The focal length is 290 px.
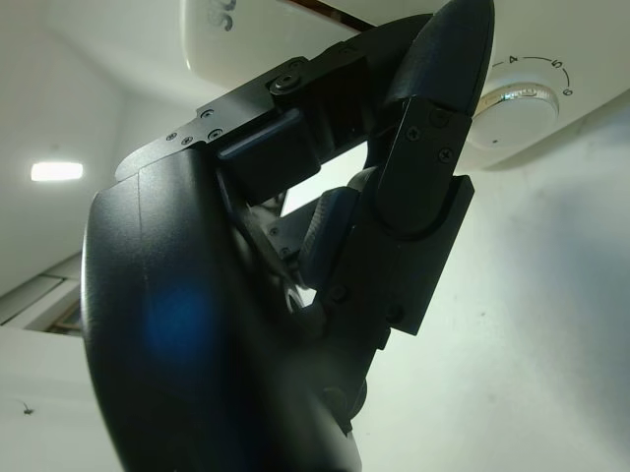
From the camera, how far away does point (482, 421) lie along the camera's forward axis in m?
0.103

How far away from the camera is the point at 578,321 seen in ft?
0.272

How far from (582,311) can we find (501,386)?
1.46 inches

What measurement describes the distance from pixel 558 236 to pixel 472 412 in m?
0.069

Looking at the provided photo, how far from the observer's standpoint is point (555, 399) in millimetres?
85

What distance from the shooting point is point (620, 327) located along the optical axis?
0.074 m

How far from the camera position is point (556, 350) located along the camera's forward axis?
3.41 inches

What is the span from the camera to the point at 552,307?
8.9 centimetres

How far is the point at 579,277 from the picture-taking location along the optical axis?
8.4cm

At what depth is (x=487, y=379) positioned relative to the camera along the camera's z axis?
0.104m

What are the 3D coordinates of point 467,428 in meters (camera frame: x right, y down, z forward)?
(0.059, 0.074, 0.108)

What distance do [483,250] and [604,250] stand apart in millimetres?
34

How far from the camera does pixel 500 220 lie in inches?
4.16

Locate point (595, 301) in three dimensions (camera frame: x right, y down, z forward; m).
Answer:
(0.080, 0.020, 0.080)

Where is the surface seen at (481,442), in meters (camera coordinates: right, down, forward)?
(0.062, 0.076, 0.102)

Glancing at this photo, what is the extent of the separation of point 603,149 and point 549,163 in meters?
0.014

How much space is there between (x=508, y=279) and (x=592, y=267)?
0.076 feet
